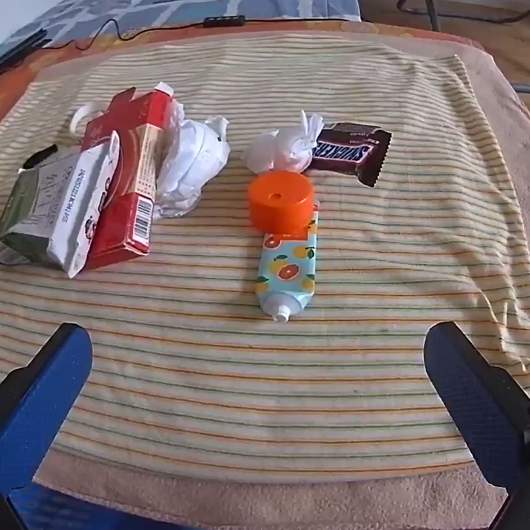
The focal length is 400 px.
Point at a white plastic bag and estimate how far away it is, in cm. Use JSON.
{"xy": [286, 147], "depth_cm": 27.0}
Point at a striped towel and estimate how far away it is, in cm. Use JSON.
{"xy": [200, 388], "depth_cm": 20.6}
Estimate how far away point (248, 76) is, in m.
0.422
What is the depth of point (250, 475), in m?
0.169
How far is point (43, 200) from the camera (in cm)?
25.0
